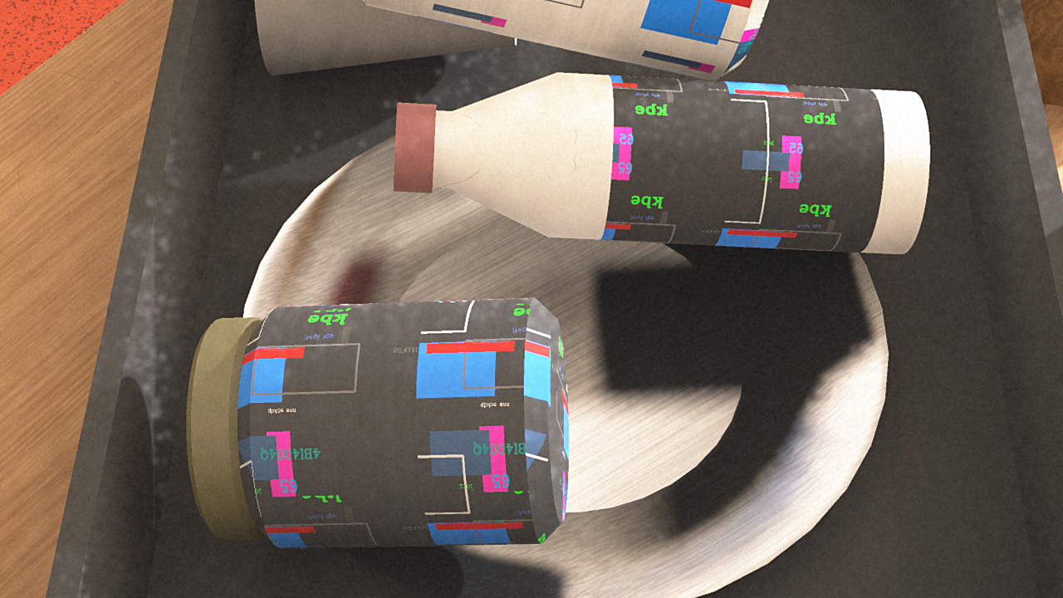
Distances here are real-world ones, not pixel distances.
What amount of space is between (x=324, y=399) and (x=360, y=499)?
0.099 ft

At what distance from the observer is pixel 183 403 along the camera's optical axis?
601 mm

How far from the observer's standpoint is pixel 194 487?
0.501 metres

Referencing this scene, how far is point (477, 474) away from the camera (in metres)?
0.487

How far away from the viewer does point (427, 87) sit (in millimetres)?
694

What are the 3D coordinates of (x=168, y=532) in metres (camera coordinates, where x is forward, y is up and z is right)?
(0.570, -0.076, -0.119)

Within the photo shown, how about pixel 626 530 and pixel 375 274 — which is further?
pixel 375 274

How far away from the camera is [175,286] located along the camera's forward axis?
1.938 feet

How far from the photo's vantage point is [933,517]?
1.874 feet

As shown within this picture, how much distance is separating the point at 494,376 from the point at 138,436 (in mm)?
126

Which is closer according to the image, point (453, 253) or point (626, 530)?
point (626, 530)

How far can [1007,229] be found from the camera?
1.959 ft

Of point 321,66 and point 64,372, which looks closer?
point 64,372

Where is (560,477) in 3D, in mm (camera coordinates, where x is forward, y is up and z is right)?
(519, -53, 9)

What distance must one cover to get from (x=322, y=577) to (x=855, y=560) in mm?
171

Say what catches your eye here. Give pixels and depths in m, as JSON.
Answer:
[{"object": "jar", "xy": [382, 425], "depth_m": 0.488}]

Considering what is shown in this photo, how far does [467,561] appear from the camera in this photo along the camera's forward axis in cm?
54.6

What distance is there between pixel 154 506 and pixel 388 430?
0.116m
